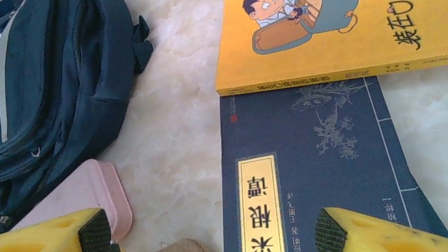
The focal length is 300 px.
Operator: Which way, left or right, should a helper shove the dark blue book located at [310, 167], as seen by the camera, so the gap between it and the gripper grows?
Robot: Right.
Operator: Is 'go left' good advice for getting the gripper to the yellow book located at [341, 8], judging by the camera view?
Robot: No.
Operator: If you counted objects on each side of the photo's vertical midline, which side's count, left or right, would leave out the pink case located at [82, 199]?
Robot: Right.
